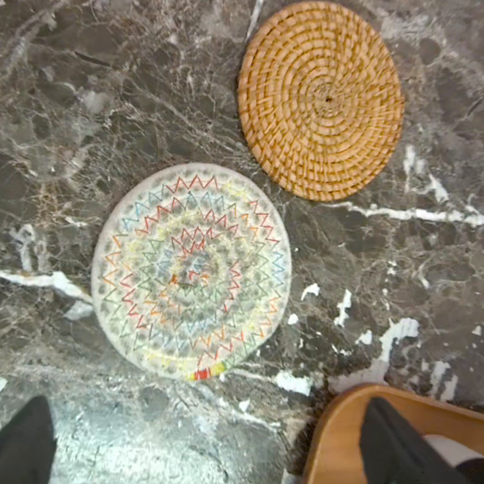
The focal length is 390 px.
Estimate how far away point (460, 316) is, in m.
0.257
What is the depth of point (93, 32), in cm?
19.6
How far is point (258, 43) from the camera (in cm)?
21.5
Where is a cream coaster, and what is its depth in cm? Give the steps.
Position in the image: (192, 269)
Opposite edges: (102, 329), (278, 214)
Size in the image = √((278 - 102)² + (329 - 214)²) = 210 px
Physical size ≈ 10.6 cm
Depth = focal length · physical size / size in the image = 390 · 10.6 / 210 = 19.7 cm
